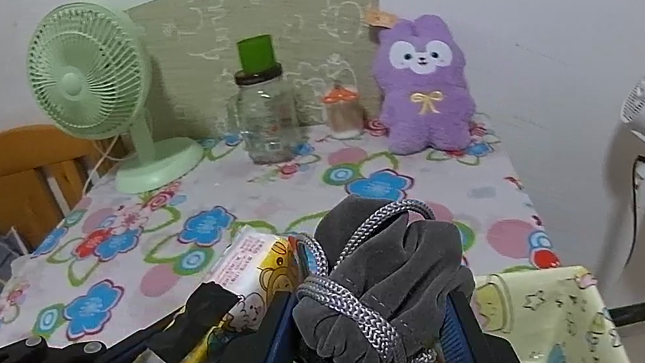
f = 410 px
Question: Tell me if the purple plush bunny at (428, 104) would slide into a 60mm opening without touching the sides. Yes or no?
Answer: no

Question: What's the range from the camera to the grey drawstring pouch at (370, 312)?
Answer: about 108mm

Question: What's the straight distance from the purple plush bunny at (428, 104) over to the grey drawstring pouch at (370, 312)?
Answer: about 481mm

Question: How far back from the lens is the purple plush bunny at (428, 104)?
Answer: about 552mm

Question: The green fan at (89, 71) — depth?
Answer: about 437mm

